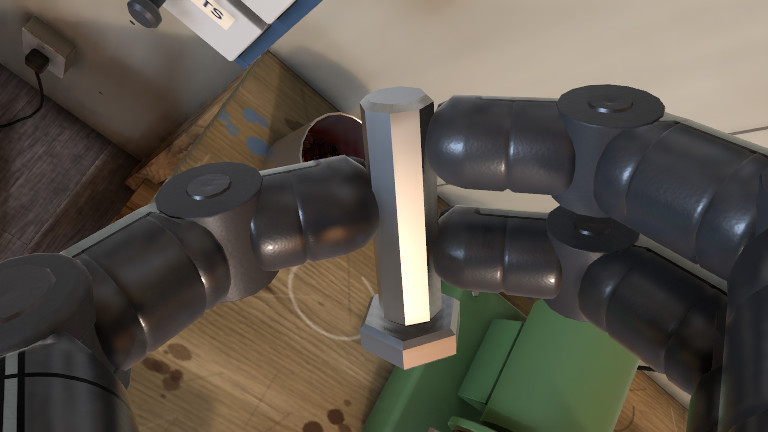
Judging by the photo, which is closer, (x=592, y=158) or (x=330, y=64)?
(x=592, y=158)

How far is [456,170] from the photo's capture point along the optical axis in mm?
100

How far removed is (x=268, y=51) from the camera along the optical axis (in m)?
0.652

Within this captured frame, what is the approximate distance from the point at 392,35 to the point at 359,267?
0.892 feet

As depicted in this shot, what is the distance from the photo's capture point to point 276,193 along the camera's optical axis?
0.103 meters

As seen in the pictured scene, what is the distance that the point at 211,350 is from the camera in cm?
60.2

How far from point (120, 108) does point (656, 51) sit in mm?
1001

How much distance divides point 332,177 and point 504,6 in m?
0.368

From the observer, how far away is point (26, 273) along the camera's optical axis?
0.085 meters

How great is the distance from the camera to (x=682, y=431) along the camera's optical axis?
3.143 ft

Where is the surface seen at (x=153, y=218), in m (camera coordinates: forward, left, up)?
(0.097, 0.037, 0.000)

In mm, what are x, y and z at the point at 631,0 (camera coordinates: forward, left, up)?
(374, -152, 132)

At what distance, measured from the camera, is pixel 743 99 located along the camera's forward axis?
1.299 feet

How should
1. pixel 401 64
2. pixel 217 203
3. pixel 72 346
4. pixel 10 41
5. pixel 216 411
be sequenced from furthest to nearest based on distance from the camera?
pixel 10 41 > pixel 216 411 > pixel 401 64 > pixel 217 203 > pixel 72 346

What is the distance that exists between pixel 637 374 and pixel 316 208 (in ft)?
3.054

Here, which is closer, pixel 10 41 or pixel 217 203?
pixel 217 203

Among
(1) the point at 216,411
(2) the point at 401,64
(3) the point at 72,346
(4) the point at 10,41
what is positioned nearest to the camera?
(3) the point at 72,346

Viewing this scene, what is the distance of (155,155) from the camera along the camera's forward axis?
1071mm

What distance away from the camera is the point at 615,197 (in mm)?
89

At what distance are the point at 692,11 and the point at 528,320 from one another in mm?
370

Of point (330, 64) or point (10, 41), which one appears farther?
point (10, 41)

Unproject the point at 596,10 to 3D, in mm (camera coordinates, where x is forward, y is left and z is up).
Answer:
(394, -137, 133)

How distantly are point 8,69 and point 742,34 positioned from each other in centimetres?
140.6
